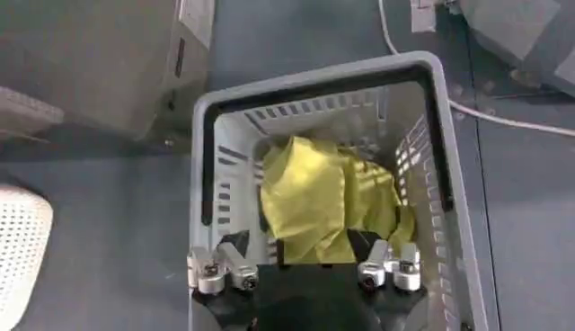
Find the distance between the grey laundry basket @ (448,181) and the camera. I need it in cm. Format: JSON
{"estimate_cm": 26.1}
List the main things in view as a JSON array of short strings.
["grey basket", "yellow cloth", "black and silver gripper", "white cable", "white perforated object", "grey floor"]
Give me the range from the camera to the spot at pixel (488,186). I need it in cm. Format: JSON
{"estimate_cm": 41.9}
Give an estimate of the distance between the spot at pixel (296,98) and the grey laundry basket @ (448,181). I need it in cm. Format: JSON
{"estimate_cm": 17.4}
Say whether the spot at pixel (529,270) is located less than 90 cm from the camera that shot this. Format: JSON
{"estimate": true}
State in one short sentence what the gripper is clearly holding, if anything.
The gripper doesn't appear to be holding anything clearly.
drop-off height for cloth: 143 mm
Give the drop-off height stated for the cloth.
143 mm
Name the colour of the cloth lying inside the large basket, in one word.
Yellow
